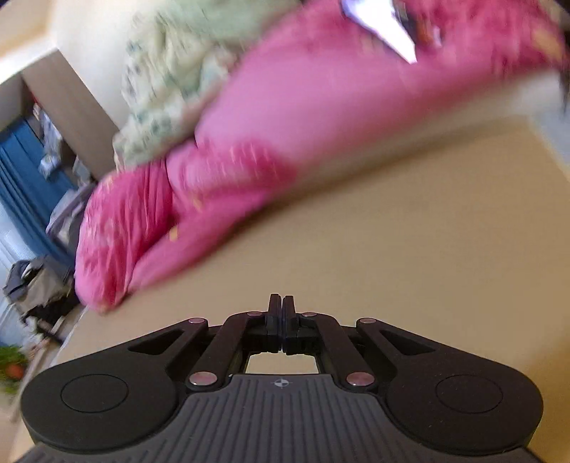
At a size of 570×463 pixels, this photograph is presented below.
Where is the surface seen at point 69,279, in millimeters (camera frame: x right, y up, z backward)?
(-1528, -264, -1421)

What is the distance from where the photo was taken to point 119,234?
1.892 ft

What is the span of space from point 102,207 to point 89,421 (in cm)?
83.0

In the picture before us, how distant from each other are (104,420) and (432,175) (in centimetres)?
33.8

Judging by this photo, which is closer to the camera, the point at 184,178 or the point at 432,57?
the point at 432,57

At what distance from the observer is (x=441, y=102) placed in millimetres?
263

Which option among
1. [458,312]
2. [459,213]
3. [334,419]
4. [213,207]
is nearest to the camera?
[334,419]

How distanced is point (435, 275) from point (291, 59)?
338mm

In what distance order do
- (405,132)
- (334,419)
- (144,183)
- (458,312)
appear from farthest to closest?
1. (144,183)
2. (405,132)
3. (458,312)
4. (334,419)

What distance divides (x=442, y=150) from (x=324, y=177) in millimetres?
200

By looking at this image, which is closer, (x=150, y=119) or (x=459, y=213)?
(x=459, y=213)

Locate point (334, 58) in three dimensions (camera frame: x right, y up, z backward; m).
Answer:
(0.067, 0.246, -0.289)

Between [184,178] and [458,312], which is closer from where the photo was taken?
[458,312]

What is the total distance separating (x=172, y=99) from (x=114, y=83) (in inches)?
54.00

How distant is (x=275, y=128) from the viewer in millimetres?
352

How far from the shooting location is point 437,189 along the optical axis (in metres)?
0.253

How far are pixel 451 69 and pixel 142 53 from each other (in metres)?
0.844

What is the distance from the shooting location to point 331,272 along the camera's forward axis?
0.884 ft

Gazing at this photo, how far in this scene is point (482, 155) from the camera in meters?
0.237

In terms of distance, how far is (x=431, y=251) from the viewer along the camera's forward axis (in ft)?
0.681

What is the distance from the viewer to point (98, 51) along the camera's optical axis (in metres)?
1.107

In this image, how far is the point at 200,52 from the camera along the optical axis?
1.570 feet

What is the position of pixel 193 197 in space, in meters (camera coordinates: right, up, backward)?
(-0.178, 0.088, -0.495)
